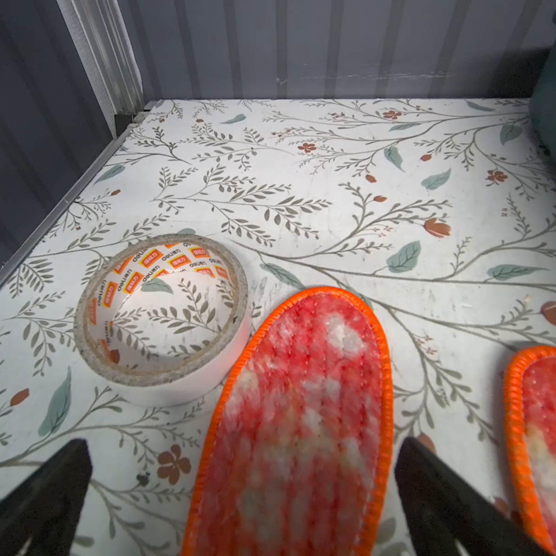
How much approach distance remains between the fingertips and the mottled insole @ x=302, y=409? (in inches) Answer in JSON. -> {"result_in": 1.5}
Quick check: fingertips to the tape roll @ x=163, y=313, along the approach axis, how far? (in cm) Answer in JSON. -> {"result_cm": 9.3}
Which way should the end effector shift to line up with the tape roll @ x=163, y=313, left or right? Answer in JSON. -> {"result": "left"}
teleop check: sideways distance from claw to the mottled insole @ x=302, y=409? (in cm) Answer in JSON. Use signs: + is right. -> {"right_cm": 2.7}
